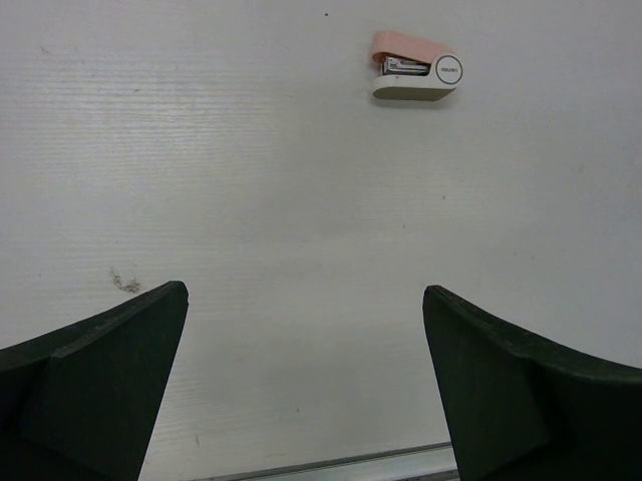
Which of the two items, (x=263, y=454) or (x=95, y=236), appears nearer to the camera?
(x=95, y=236)

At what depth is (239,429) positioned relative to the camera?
275 millimetres

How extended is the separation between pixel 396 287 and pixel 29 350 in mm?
246

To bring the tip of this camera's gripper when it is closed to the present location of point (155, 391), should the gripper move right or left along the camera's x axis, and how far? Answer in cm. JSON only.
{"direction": "left", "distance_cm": 4.5}

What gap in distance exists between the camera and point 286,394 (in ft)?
0.92

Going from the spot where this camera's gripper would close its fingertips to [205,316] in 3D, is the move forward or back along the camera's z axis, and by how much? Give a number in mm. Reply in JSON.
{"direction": "forward", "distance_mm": 119}

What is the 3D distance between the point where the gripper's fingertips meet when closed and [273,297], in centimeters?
13.2

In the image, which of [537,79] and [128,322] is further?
[537,79]

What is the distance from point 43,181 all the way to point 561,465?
0.29m

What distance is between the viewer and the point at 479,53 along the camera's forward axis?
305mm

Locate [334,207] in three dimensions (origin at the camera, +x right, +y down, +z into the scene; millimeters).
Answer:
(13, -28, 285)

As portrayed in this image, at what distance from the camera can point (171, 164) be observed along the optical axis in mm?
262

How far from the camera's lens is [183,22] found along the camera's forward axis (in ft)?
0.86

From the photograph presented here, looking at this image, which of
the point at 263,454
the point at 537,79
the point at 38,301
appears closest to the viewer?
the point at 38,301

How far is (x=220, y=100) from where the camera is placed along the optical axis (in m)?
0.27

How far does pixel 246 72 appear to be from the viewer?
0.27 metres

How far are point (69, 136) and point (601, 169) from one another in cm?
40.9

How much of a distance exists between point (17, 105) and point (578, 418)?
12.38 inches

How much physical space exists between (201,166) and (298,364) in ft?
0.51

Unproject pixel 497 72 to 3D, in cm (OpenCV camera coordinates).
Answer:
(14.3, -13.8, 30.8)

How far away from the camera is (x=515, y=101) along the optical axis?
0.31 metres

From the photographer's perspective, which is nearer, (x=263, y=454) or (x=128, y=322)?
(x=128, y=322)

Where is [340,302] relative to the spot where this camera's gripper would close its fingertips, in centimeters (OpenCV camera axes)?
(2.3, 2.4, 13.8)

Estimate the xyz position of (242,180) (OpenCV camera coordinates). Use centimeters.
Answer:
(-5.2, -4.5, 27.1)

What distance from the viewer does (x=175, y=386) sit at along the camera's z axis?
0.27 metres

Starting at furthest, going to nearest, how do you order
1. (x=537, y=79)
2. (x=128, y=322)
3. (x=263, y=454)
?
(x=537, y=79) → (x=263, y=454) → (x=128, y=322)

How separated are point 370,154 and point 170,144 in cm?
14.1
